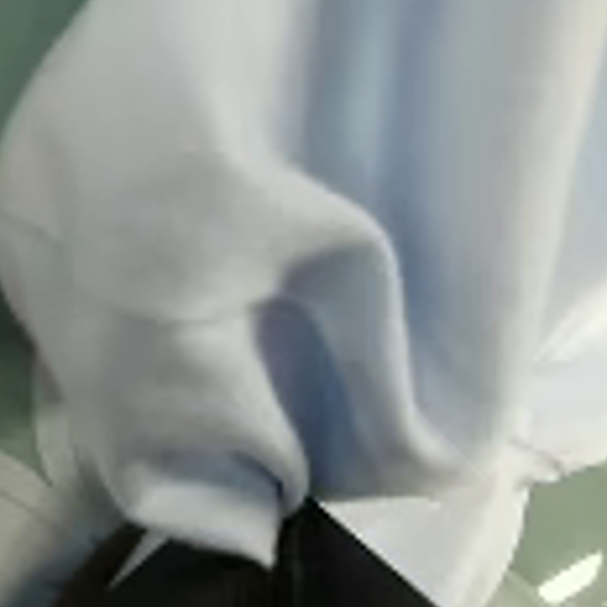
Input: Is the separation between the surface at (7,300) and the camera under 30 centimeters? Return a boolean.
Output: True
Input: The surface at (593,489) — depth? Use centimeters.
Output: 32.5 centimeters.
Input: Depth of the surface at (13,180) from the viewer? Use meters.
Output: 0.143 meters.
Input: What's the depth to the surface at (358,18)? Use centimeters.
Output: 15.8 centimeters.
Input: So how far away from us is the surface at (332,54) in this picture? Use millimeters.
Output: 158 millimeters.
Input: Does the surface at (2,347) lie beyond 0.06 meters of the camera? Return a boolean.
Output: True
